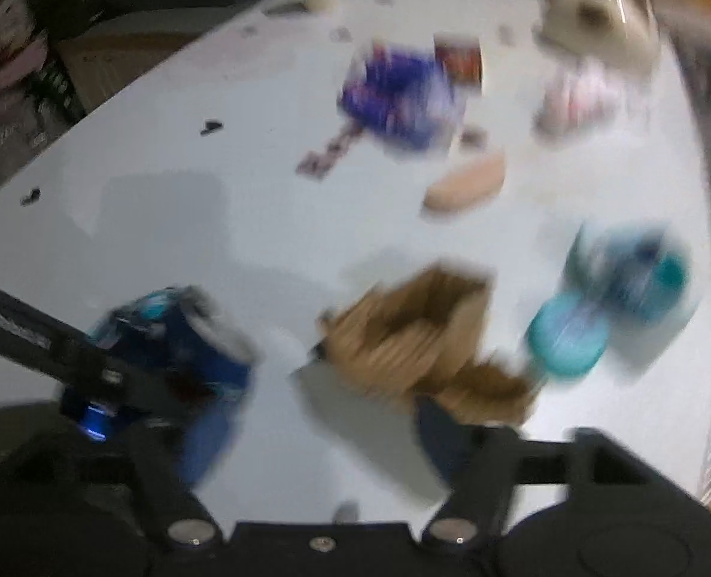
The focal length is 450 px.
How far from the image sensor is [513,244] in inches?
11.49

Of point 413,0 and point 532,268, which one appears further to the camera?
point 413,0

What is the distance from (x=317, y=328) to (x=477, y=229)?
132mm

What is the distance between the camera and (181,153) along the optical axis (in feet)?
1.248

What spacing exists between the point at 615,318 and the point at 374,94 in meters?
0.280

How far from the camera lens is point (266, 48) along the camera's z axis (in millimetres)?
515

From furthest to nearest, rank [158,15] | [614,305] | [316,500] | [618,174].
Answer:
[158,15] → [618,174] → [614,305] → [316,500]

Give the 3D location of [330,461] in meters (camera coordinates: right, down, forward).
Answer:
(-0.012, 0.087, 0.214)

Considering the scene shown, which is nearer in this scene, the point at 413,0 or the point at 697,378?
the point at 697,378

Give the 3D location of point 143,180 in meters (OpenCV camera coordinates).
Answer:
(-0.188, -0.098, 0.361)

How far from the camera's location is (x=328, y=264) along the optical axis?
0.290 m

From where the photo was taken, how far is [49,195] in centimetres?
36.7

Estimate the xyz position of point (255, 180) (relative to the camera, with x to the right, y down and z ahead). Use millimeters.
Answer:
(-80, -88, 346)

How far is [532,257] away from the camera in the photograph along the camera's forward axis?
284mm

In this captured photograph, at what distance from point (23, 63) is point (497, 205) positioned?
220.1cm

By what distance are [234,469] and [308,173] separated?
23.0 cm

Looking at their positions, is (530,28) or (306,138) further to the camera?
(530,28)

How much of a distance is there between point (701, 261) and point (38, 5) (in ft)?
7.892

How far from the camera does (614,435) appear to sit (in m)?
0.208

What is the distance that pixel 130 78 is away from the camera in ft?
4.950

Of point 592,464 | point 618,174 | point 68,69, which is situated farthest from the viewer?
point 68,69

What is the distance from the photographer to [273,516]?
197 millimetres

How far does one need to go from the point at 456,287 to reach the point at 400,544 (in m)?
0.171
